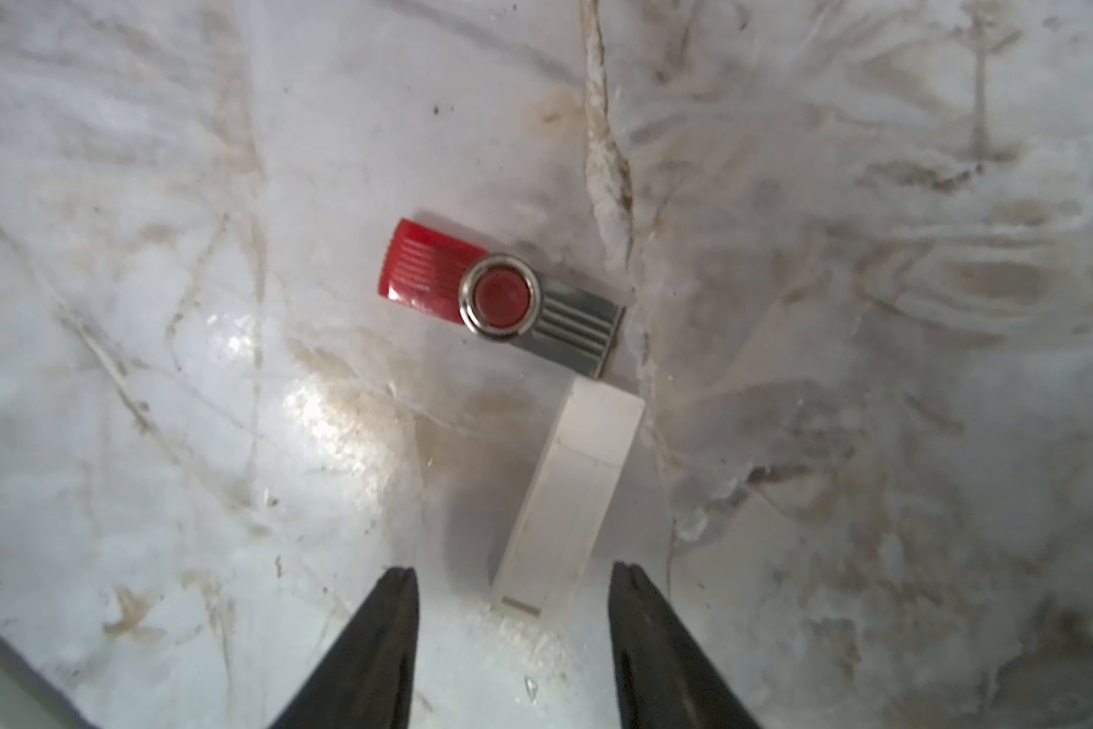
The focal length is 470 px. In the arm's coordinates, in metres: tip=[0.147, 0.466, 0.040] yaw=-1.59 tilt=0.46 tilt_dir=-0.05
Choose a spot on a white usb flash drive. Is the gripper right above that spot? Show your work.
White usb flash drive: pixel (570, 493)
Going straight down, the gripper lands at: (519, 560)
Error right in the image: about 0.011 m
Error up in the image: about 0.014 m
Image right, in the arm's axes = (cos(yaw), sin(yaw)) = (cos(-1.59), sin(-1.59)) = (-0.019, -1.000)
Image up, in the arm's axes = (-sin(yaw), cos(yaw)) = (1.000, -0.019)
Move = error right * image right + error up * image up = 0.011 * (-0.019, -1.000) + 0.014 * (1.000, -0.019) = (0.014, -0.011) m
Target = tip + move = (0.147, 0.466) + (0.014, -0.011) = (0.161, 0.455) m
Length of the move = sqrt(0.014^2 + (-0.011)^2) = 0.018 m
Lined up (within 0.02 m)? 0.018 < 0.02, so yes
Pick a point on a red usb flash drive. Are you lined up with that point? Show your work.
Red usb flash drive: pixel (498, 289)
Going straight down, the gripper lands at: (519, 560)
Error right in the image: about -0.005 m
Error up in the image: about 0.058 m
Image right, in the arm's axes = (cos(yaw), sin(yaw)) = (cos(-1.59), sin(-1.59)) = (-0.019, -1.000)
Image up, in the arm's axes = (-sin(yaw), cos(yaw)) = (1.000, -0.019)
Move = error right * image right + error up * image up = -0.005 * (-0.019, -1.000) + 0.058 * (1.000, -0.019) = (0.058, 0.004) m
Target = tip + move = (0.147, 0.466) + (0.058, 0.004) = (0.205, 0.470) m
Length of the move = sqrt(0.058^2 + 0.004^2) = 0.058 m
Lined up (within 0.02 m)? 0.058 >= 0.02, so no
